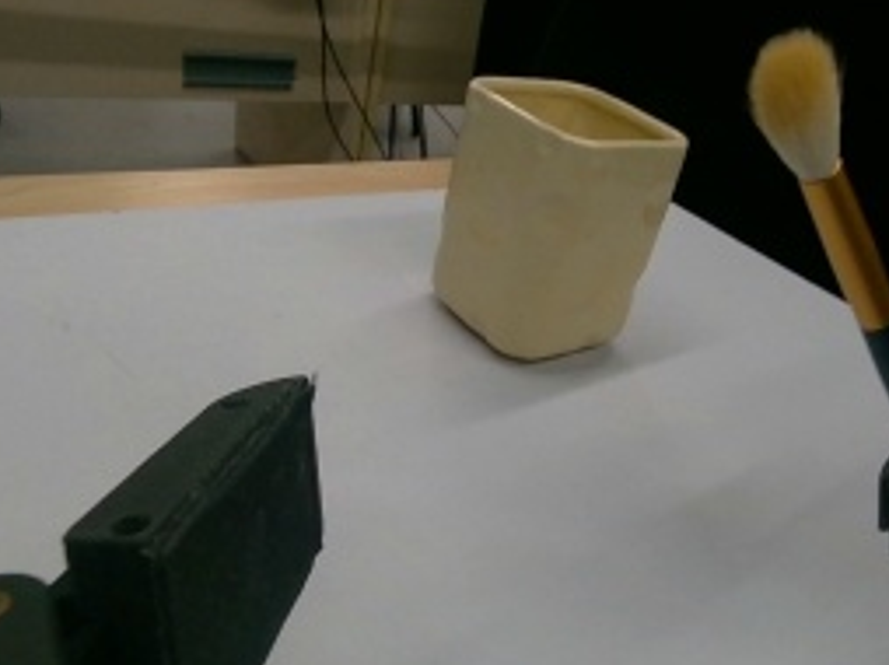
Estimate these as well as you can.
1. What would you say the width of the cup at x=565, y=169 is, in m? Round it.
roughly 0.10 meters
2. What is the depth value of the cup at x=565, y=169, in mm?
roughly 299 millimeters
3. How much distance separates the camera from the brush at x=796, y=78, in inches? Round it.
roughly 4 inches
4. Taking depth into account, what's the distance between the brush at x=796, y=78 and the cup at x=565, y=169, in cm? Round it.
roughly 20 centimeters
